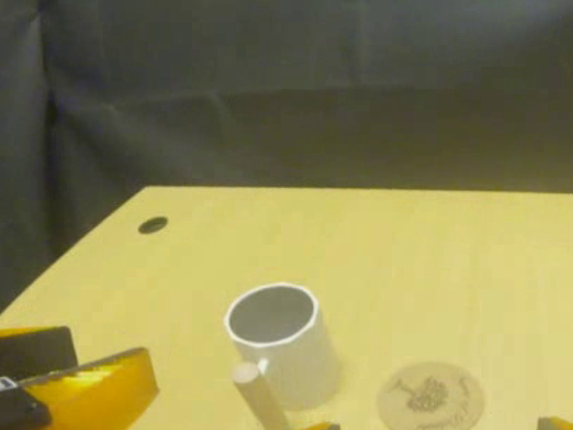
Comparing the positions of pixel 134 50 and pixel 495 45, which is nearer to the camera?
pixel 495 45

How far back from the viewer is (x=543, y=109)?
1.825ft

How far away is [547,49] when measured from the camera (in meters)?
0.513

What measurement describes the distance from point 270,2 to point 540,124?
481 mm

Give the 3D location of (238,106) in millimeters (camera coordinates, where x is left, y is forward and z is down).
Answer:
(92, 765, -210)

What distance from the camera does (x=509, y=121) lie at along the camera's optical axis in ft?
1.931

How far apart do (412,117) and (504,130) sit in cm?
14.3

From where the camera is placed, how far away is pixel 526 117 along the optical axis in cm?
57.4

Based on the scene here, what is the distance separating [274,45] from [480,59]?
1.071ft

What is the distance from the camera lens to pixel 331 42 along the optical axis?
0.645 meters

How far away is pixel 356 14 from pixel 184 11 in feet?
1.058

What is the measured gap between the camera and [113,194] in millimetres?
966

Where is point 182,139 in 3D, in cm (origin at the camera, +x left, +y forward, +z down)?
(20.8, 84.9, -16.0)

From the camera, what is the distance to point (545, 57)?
1.702 feet

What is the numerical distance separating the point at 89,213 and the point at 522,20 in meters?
0.952

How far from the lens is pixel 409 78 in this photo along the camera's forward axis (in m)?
0.622

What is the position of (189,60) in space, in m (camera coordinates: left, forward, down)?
(0.192, 0.761, -0.307)

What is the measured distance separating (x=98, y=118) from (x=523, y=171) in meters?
0.831

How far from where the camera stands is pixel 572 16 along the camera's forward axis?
0.475 metres
